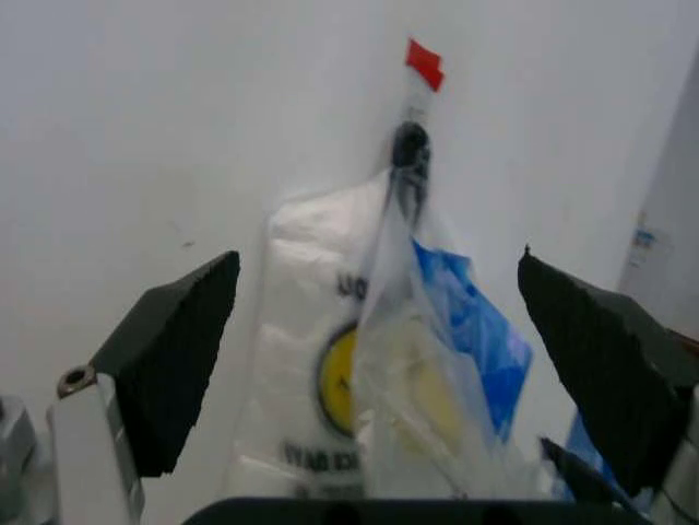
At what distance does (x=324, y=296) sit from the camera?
0.417 metres

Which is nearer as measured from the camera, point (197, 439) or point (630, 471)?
point (630, 471)

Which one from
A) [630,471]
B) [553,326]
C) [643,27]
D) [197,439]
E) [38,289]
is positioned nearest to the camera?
[630,471]

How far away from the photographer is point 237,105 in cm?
38.8

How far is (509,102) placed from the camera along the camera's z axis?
1.686 feet

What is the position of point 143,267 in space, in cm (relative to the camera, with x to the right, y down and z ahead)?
(-22.1, 0.3, 38.5)

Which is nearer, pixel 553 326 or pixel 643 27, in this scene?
pixel 553 326

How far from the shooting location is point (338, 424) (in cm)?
42.5

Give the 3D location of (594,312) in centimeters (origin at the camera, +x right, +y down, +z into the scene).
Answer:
(6.3, 0.9, 8.9)

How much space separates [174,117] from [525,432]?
69.1 cm

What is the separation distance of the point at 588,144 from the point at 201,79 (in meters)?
0.595

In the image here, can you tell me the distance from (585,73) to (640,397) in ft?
2.049

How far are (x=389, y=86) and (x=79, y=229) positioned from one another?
0.365 metres

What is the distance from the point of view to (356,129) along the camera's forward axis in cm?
44.1

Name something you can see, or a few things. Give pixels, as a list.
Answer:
- bag (382, 372)

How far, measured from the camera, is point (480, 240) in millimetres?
540

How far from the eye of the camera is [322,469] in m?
0.420

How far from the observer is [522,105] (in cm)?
52.3
